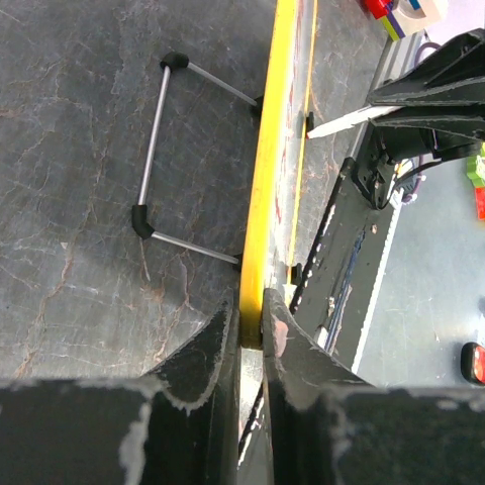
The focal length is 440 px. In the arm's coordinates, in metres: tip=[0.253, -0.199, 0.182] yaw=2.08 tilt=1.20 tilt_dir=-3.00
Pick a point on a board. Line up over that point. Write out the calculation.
Board: pixel (275, 199)
Going straight down, the gripper lands at: (65, 309)
Gap right in the image ≈ -0.006 m (as if seen from straight overhead; perspective puts the point's pixel right of the landing spot)
Gap up in the image ≈ 0.030 m
Image right, in the arm's axes = (cos(yaw), sin(yaw)) = (cos(2.08), sin(2.08)) = (-0.487, 0.873)
Image up, in the arm's axes = (-sin(yaw), cos(yaw)) = (-0.873, -0.487)
Move = gap right · image right + gap up · image up = -0.006 · (-0.487, 0.873) + 0.030 · (-0.873, -0.487) = (-0.023, -0.020) m
Goal = tip + move = (0.253, -0.199) + (-0.023, -0.020) = (0.230, -0.219) m
Length of the move = √((-0.023)² + (-0.020)²) = 0.030 m
Already lined up (within 0.02 m)? 0.030 ≥ 0.02, so no
